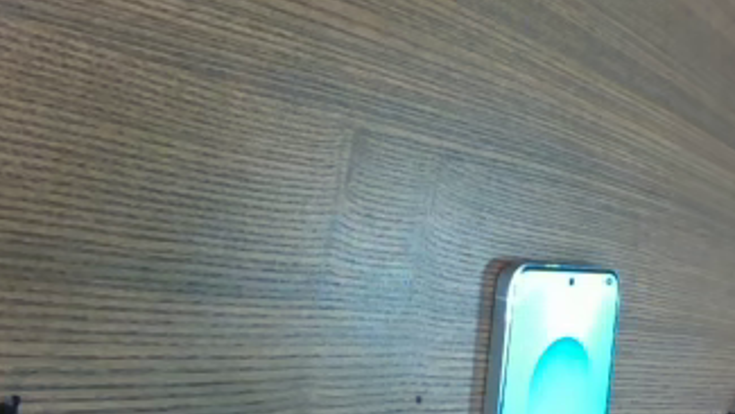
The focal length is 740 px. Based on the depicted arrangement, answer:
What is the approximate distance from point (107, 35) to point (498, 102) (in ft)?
0.442

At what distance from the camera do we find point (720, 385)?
38.6cm

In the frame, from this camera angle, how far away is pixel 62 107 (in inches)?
6.05

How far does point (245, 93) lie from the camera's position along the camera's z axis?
0.600ft

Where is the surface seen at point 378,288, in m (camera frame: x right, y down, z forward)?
(0.003, 0.024, 0.216)

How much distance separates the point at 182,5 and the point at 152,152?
0.035m

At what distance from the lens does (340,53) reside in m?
0.202

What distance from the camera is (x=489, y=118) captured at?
24.6cm

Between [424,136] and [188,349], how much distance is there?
9.5 cm

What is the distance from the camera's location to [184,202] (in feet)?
0.568

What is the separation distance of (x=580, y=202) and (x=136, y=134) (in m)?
0.181

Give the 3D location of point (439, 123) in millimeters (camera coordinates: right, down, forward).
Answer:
(23, -26, 230)

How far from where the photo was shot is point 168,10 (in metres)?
0.168

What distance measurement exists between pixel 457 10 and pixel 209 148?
100mm

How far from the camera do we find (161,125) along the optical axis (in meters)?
0.169

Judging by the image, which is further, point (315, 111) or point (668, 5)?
point (668, 5)

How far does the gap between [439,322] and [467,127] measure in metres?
0.063

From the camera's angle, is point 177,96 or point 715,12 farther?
point 715,12

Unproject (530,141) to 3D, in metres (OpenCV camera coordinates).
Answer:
(0.058, -0.024, 0.261)

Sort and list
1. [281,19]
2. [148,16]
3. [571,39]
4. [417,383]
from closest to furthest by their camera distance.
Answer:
[148,16], [281,19], [417,383], [571,39]

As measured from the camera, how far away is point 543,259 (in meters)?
0.271

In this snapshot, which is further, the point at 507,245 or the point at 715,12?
the point at 715,12

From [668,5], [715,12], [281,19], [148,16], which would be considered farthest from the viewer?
[715,12]
